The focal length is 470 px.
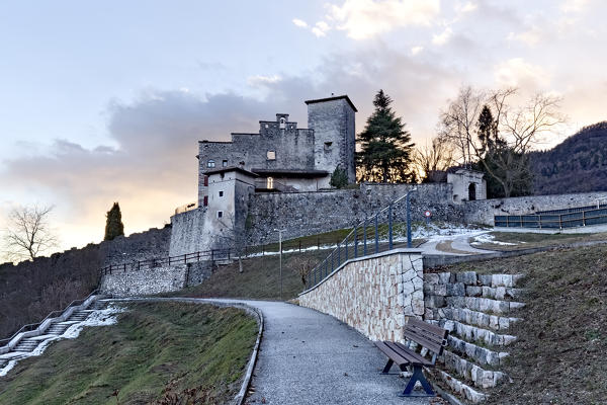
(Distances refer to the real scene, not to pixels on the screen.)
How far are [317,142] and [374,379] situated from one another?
4720cm

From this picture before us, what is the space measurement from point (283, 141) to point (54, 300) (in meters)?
27.8

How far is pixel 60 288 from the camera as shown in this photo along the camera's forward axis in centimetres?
4488

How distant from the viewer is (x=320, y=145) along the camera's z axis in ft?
175

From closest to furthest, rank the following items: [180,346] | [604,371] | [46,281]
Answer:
[604,371], [180,346], [46,281]

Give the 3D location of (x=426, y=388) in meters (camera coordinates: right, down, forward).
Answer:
(1.64, 2.48, 6.28)

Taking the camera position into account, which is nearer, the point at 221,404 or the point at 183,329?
the point at 221,404

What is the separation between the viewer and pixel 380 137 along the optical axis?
53000mm

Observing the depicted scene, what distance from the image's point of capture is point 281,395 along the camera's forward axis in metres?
6.62

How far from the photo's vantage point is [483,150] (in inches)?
2037

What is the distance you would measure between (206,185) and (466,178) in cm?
2694

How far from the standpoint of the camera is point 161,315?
1084 inches

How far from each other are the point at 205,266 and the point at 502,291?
34.7m

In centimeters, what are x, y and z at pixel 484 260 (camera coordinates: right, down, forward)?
(364, 117, 946)

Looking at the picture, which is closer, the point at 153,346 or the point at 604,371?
the point at 604,371

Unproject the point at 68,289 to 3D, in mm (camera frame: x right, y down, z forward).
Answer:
(-22258, 8185, 44438)

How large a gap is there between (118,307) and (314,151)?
27.5 meters

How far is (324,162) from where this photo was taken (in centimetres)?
5278

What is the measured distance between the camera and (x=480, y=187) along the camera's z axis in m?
45.6

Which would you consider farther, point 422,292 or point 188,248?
point 188,248

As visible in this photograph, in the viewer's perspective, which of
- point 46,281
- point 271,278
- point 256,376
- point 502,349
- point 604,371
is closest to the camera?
point 604,371

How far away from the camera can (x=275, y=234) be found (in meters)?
43.9

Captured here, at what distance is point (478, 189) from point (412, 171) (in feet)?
45.1
